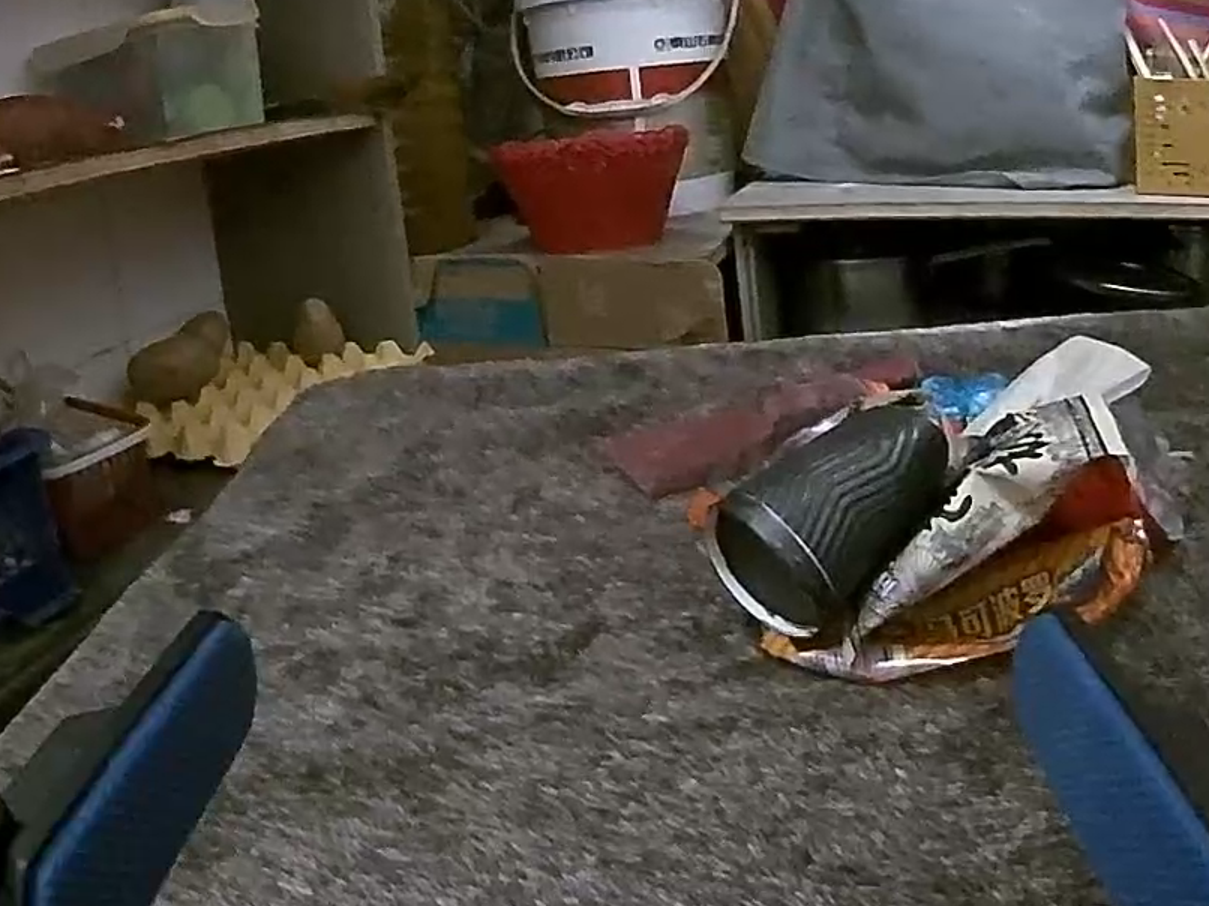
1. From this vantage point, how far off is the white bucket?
The white bucket sits about 113.6 cm away.
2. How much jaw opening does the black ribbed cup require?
Approximately 5.2 cm.
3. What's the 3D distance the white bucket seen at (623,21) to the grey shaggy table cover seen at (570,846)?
It's about 106.6 cm.
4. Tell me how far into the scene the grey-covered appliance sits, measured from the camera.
Depth: 99.0 cm.
